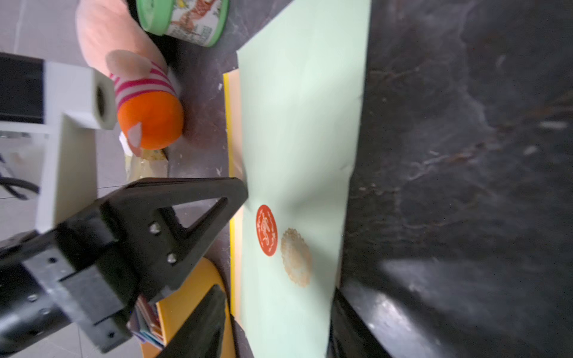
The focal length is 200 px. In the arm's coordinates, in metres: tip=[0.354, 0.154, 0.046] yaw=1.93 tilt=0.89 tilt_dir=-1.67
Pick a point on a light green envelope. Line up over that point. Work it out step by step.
Light green envelope: at (303, 60)
Where the gripper would land: (322, 267)
Error right in the image ≈ -0.008 m
Error up in the image ≈ 0.107 m
Image right, in the arm's axes = (cos(yaw), sin(yaw)) = (cos(1.93), sin(1.93)) = (-0.352, 0.936)
Image up, in the arm's axes = (-sin(yaw), cos(yaw)) = (-0.936, -0.352)
Move = error right × image right + error up × image up = -0.008 × (-0.352, 0.936) + 0.107 × (-0.936, -0.352) = (-0.097, -0.045) m
Target = tip + move = (0.354, 0.154) + (-0.097, -0.045) = (0.257, 0.109) m
Length of the move = √((-0.097)² + (-0.045)²) = 0.107 m
Lined up before moving (within 0.02 m)? 0.107 ≥ 0.02, so no
